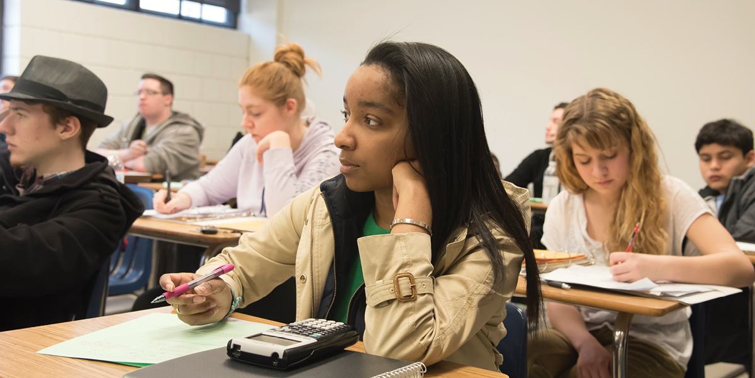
(1) distance from camera to the pink pen at pixel (194, 283)?
A) 114.0 cm B) 58.3 cm
Solution: A) 114.0 cm
(2) how far between the scientific calculator at pixel (292, 343) and the pink pen at pixel (194, 283)
A) 14.0 cm B) 37.0 cm C) 60.1 cm D) 22.8 cm
Solution: D) 22.8 cm
(3) How far does the scientific calculator lie from the point of view of this shot?
A) 62.0 cm B) 39.3 cm C) 97.6 cm D) 24.9 cm
Solution: C) 97.6 cm
